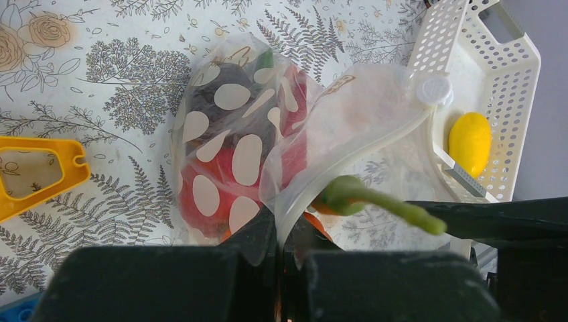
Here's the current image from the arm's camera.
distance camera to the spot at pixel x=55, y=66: 24 cm
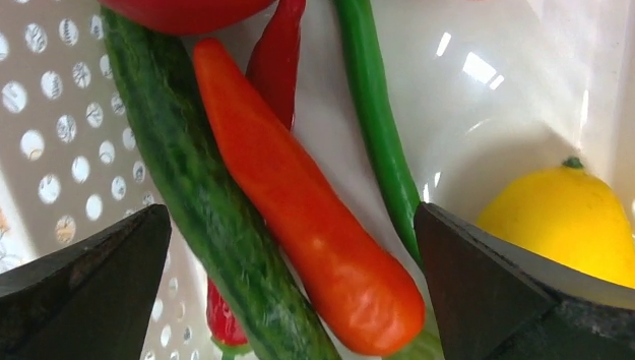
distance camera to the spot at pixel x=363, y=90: 17 cm
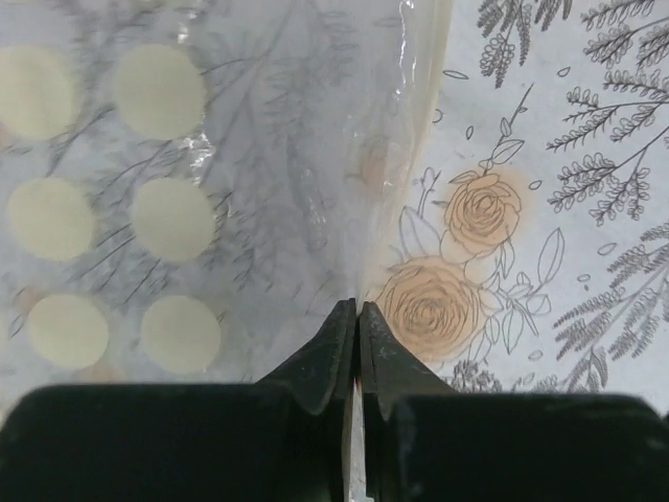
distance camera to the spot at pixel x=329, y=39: 14 cm
